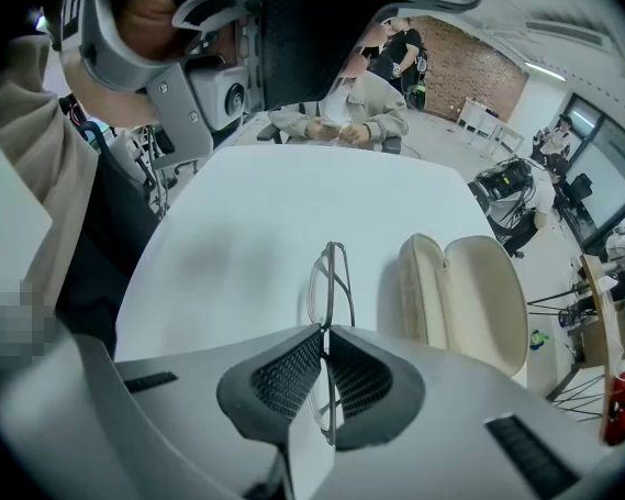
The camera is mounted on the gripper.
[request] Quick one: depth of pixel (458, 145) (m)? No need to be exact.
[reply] 1.99 m.
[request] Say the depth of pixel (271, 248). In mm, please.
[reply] 208 mm.
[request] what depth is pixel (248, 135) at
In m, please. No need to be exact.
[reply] 2.07 m.
